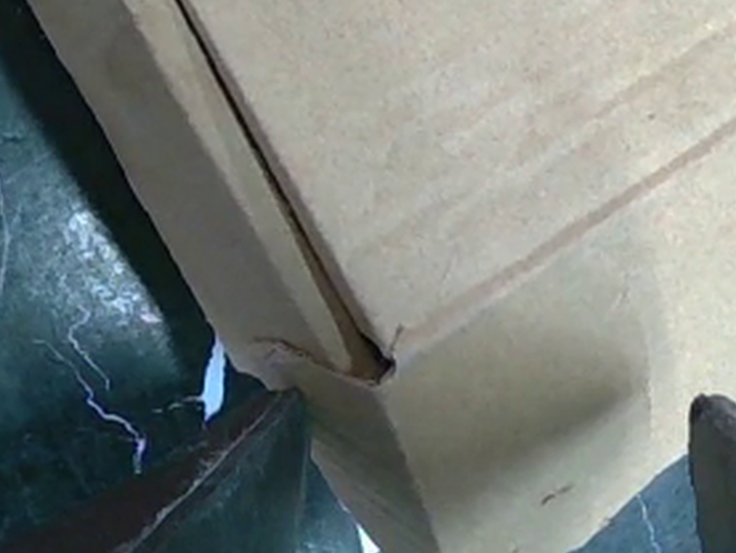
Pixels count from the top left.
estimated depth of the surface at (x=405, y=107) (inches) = 5.0
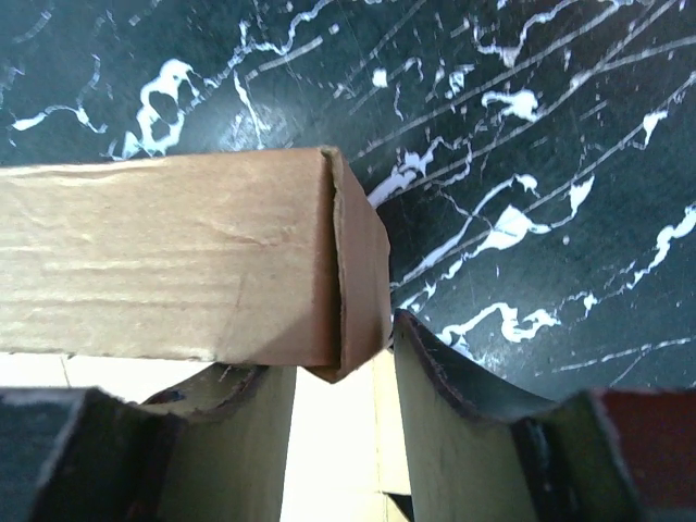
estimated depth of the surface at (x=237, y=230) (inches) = 3.8
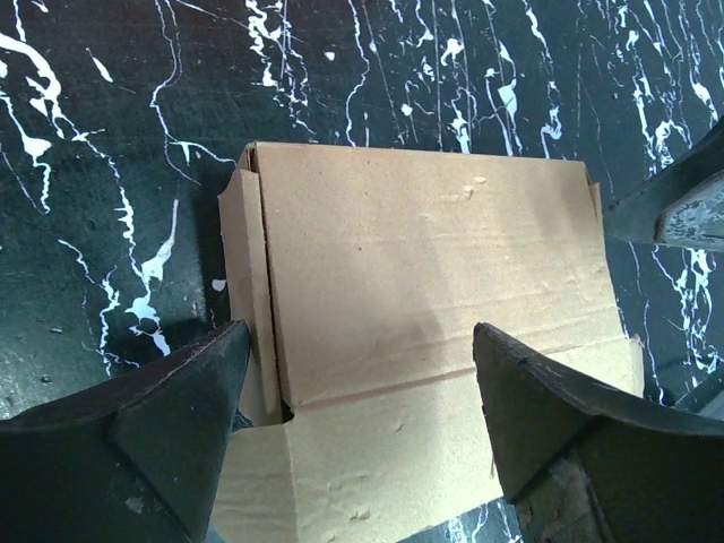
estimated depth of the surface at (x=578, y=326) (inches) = 7.8
